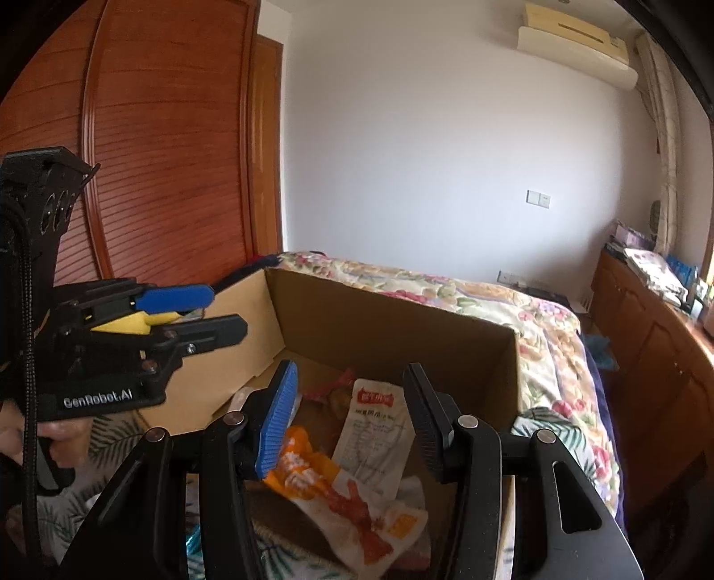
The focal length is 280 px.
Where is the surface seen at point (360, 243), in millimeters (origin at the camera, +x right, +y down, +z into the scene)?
(86, -402, 2095)

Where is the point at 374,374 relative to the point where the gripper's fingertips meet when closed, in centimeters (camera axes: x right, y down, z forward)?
(2.9, 6.0, 19.7)

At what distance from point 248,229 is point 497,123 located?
161.2cm

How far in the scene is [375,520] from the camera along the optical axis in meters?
0.154

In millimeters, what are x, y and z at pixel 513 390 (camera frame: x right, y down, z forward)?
(123, 70, 171)

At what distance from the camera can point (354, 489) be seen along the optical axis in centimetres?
18.2

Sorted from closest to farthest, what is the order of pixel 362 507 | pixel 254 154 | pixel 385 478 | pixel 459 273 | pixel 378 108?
1. pixel 362 507
2. pixel 385 478
3. pixel 254 154
4. pixel 378 108
5. pixel 459 273

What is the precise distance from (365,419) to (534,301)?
109.6cm

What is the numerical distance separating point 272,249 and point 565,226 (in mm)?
2242

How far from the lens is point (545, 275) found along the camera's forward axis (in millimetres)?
1586

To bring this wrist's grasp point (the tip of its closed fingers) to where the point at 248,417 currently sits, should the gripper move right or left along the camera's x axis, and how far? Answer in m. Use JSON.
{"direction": "left", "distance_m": 0.034}

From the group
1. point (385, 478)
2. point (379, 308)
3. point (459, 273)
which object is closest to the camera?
point (385, 478)

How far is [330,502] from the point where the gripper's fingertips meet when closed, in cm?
13.0

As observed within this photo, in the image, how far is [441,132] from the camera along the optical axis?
1.483 meters

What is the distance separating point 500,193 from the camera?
150.8 cm

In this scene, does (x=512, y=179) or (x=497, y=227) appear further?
(x=497, y=227)

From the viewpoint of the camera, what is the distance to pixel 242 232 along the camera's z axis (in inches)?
45.59

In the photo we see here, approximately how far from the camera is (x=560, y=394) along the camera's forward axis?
58.4 centimetres

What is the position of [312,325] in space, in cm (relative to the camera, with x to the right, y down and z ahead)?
(-4.6, 3.7, 34.1)

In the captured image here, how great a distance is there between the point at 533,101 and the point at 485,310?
1443mm

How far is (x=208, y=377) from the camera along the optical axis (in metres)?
0.270

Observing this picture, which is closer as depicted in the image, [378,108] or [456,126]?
[456,126]

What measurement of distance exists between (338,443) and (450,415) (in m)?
0.181

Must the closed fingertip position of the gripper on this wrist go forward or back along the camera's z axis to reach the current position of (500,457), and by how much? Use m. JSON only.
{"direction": "back", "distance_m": 0.072}

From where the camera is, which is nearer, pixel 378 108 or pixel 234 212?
pixel 234 212

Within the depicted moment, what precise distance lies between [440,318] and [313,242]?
210.1 centimetres

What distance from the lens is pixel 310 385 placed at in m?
0.327
